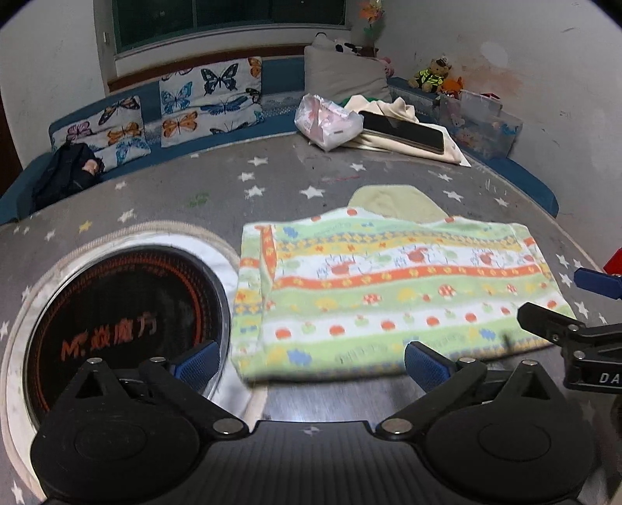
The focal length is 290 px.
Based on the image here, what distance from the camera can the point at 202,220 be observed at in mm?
312

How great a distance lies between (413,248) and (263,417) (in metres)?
0.179

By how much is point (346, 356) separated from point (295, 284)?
6.8 cm

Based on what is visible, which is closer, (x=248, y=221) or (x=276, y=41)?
(x=248, y=221)

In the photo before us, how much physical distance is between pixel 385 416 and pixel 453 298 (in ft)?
0.343

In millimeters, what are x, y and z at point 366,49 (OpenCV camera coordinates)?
(432, -1842, 1817)

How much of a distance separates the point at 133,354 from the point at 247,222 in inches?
7.11

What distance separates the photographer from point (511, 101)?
1109mm

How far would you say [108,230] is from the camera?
1.002ft

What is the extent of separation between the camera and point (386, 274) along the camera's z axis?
22.7 cm

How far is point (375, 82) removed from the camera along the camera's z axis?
1606mm

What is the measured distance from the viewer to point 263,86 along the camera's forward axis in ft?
4.885

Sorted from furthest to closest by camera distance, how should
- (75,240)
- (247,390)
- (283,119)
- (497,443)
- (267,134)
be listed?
(283,119) → (267,134) → (75,240) → (247,390) → (497,443)

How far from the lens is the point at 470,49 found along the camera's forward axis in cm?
115.3

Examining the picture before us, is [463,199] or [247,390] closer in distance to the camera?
[247,390]

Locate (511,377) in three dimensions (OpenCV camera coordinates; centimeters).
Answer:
(6.5, 3.4, 7.5)

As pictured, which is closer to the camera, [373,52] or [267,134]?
[267,134]

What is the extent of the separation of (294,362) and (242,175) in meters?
0.298

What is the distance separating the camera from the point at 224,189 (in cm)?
35.6

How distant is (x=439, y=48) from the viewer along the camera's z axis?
4.417ft

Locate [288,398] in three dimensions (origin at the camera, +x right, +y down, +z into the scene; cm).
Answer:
(-1.6, 8.3, 17.9)

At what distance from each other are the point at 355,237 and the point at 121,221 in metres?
0.299

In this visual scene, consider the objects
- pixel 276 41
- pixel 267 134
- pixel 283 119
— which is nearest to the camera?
pixel 267 134
